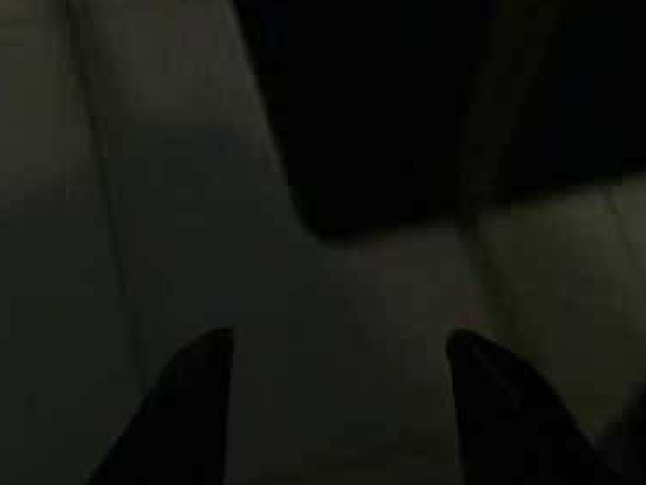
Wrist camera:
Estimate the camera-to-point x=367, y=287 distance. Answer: 29.9 in
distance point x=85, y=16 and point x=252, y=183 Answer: 11.2 in
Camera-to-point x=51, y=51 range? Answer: 31.5 in
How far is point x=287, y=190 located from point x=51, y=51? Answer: 12.5 in
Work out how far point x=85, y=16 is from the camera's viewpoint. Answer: 32.3 in
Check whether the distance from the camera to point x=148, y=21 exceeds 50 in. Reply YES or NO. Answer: NO
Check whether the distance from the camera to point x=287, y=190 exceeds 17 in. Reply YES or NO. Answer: YES
